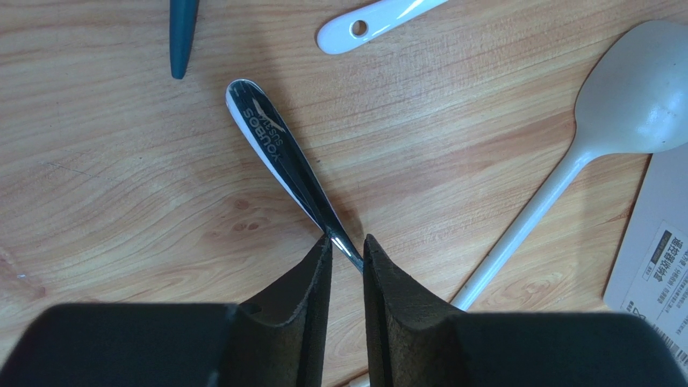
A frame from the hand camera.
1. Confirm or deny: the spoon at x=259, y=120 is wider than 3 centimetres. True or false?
false
